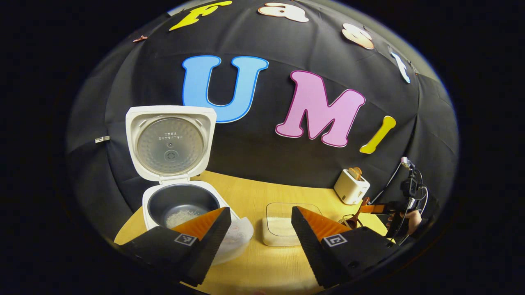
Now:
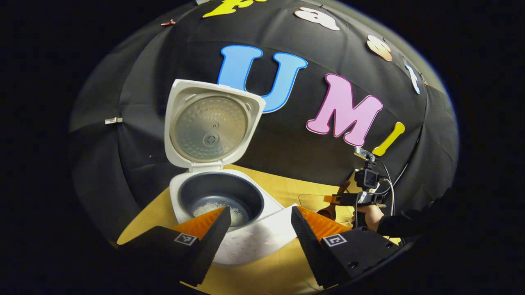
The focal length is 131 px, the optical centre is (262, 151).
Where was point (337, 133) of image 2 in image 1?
[312, 135]
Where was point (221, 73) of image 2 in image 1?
[185, 87]
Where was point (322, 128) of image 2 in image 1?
[294, 131]
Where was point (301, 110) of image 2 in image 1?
[268, 114]
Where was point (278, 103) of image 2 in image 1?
[242, 110]
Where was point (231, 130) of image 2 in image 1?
[188, 146]
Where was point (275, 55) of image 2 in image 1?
[234, 61]
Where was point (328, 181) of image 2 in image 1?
[313, 183]
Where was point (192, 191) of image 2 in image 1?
[161, 202]
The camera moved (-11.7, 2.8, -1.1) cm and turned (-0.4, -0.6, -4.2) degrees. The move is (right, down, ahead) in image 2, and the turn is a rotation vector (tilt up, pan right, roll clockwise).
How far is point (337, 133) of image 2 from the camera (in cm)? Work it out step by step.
Same point in image 1: (312, 135)
Lens distortion: too large to triangulate
Depth: about 52.3 cm
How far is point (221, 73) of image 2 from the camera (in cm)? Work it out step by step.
Same point in image 1: (185, 87)
Lens distortion: too large to triangulate
Depth: about 40.3 cm
